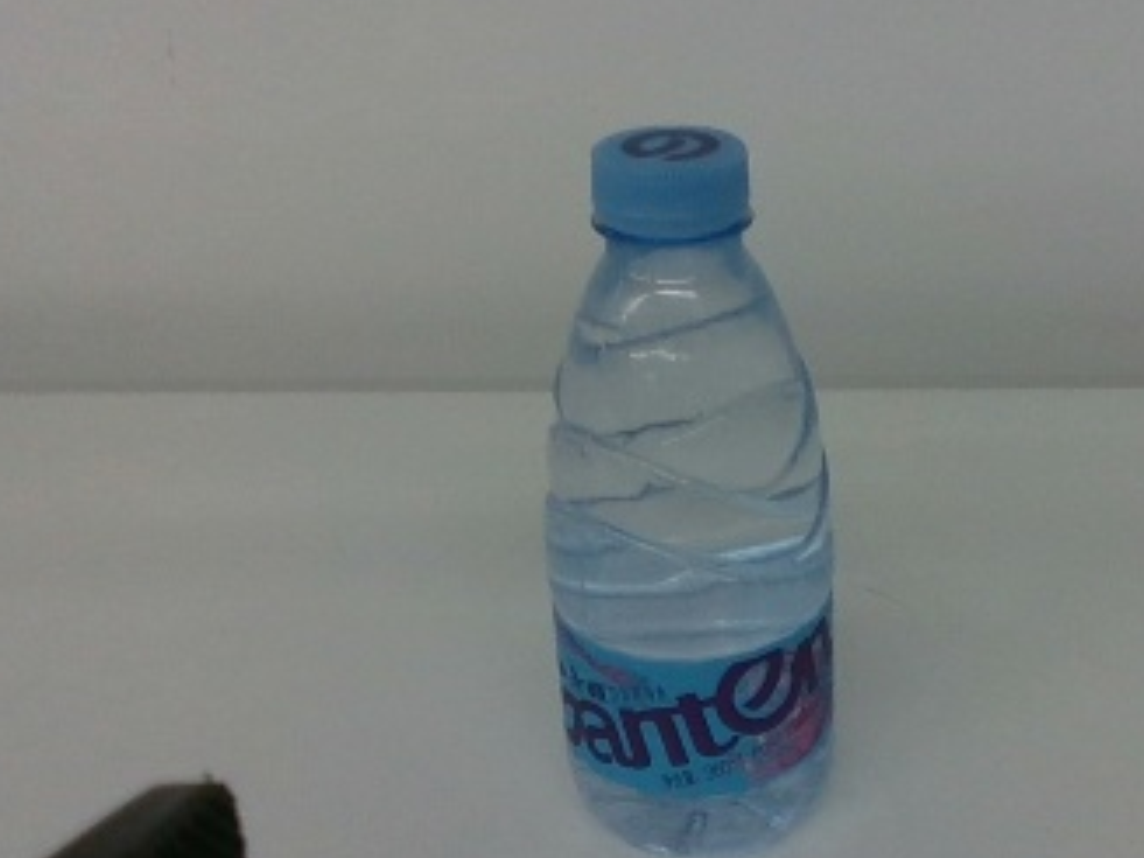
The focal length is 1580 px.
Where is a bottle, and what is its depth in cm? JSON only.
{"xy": [690, 548], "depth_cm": 31.8}
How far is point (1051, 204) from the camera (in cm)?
59.4
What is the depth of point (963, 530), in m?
0.498
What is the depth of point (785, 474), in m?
0.320
